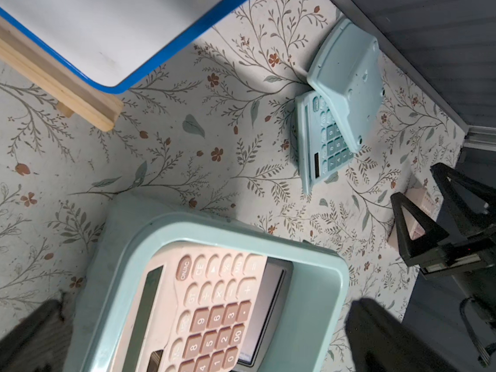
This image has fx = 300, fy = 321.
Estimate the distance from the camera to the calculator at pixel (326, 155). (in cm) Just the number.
40.6
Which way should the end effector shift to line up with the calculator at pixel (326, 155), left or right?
right
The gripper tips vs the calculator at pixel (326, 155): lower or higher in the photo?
lower
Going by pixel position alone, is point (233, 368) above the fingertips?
no
